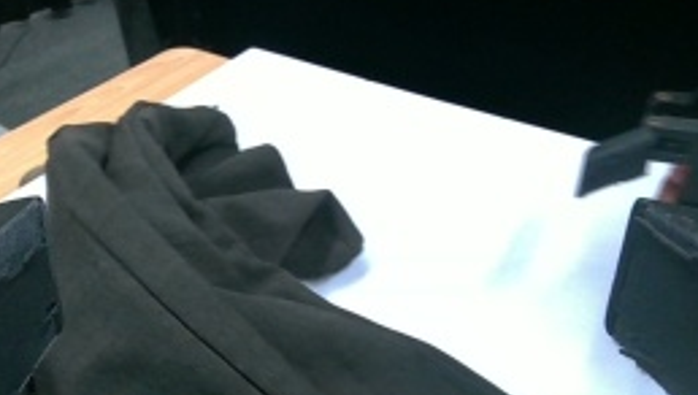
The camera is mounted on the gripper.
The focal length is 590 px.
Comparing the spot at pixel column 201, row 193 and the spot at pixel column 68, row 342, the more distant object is the spot at pixel column 201, row 193.
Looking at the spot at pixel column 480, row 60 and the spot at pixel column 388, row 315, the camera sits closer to the spot at pixel column 388, row 315.
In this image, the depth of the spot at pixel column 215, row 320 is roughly 160 millimeters.
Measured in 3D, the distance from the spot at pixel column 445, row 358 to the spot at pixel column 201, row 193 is 198 millimeters.
